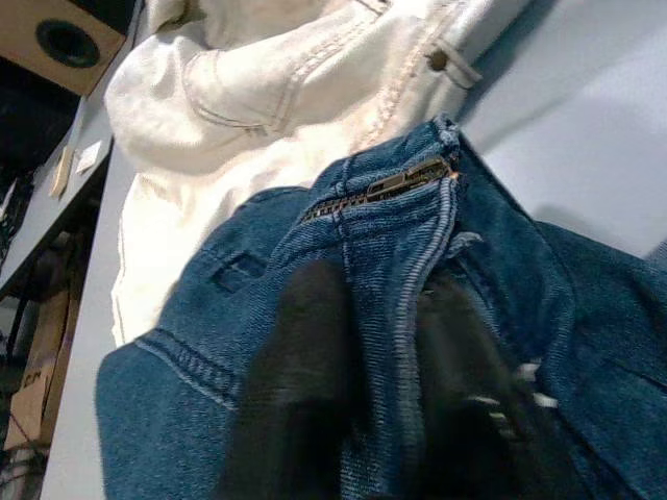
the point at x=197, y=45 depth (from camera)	360 millimeters.
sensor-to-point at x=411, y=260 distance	92 millimeters.
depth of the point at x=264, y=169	294 millimeters.
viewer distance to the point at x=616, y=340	120 millimeters.
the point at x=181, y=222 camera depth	380 millimeters.
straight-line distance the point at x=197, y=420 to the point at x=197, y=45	347 millimeters.
